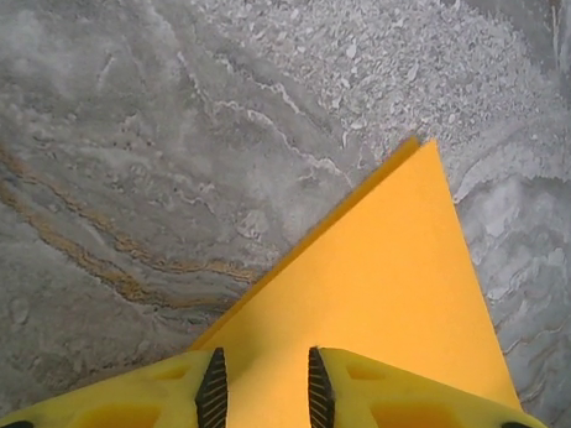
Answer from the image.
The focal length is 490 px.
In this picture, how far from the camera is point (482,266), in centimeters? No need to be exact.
approx. 15 centimeters
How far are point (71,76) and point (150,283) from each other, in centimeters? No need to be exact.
approx. 4 centimeters
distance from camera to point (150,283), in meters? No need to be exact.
approx. 0.09 meters
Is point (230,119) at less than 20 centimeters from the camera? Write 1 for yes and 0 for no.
1
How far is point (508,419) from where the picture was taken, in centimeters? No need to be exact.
approx. 7 centimeters
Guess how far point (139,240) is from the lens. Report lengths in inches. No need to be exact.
approx. 3 inches
